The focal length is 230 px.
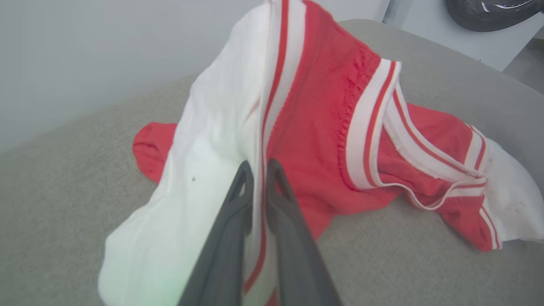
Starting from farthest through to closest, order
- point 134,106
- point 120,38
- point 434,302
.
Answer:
point 120,38 > point 134,106 > point 434,302

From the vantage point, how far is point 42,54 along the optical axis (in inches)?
13.05

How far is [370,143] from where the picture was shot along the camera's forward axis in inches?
5.33

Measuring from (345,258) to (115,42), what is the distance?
0.49 m

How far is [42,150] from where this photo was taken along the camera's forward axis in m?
0.24

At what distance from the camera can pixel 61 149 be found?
0.24 meters

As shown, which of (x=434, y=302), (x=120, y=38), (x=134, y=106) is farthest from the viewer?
(x=120, y=38)

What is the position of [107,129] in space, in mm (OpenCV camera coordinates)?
(-195, -28, 259)

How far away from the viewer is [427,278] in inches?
6.88

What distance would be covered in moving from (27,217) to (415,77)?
515 millimetres

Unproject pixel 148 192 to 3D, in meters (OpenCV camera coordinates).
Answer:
(-0.112, 0.035, 0.200)

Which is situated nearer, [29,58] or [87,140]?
[87,140]

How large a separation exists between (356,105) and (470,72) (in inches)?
16.94

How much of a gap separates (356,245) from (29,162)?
0.34m

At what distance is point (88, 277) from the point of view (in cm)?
15.4

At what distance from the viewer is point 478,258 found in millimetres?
190

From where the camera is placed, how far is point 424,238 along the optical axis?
19.4 cm

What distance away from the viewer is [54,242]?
0.17m

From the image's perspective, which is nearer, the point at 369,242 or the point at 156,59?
the point at 369,242

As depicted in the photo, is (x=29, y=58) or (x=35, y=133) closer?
(x=29, y=58)

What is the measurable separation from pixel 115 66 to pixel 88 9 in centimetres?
10.0

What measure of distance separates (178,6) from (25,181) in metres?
0.38

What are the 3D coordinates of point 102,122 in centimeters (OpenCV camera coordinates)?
(-21.0, -3.8, 26.8)
